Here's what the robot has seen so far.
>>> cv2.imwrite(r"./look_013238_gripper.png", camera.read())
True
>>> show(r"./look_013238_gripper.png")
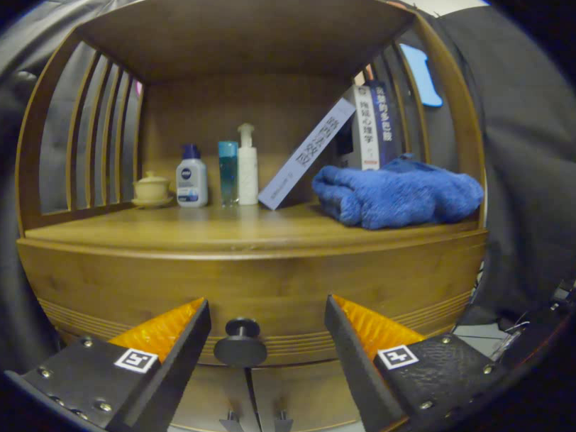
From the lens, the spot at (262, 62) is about 41 cm away.
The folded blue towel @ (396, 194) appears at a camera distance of 19 cm.
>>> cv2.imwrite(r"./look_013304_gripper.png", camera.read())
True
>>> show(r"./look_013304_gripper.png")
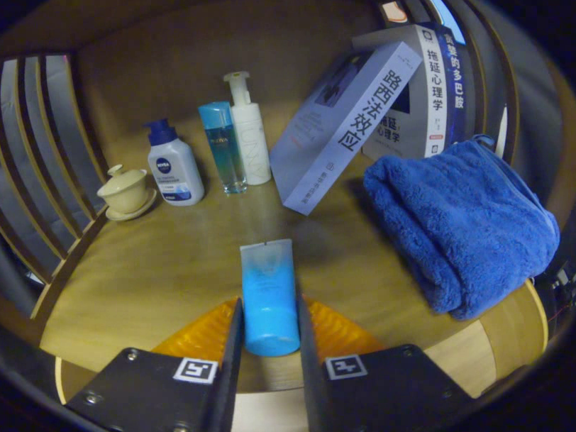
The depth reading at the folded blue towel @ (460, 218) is 13 cm.
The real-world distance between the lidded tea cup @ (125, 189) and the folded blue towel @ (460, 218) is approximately 36 cm.
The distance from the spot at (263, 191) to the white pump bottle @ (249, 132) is 10 cm.
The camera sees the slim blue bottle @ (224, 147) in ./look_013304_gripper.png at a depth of 28 cm.
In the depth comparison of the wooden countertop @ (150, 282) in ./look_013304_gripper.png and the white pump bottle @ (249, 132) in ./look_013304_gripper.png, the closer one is the wooden countertop.
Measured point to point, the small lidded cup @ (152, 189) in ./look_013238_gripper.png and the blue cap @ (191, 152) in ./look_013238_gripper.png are 11 cm apart.
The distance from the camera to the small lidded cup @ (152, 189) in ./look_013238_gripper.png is 39 cm.
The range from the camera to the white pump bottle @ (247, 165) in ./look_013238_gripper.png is 45 cm.
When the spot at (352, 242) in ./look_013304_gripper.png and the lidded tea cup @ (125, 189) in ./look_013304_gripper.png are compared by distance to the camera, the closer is the spot at (352, 242) in ./look_013304_gripper.png.
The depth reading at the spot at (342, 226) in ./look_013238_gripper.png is 22 cm.
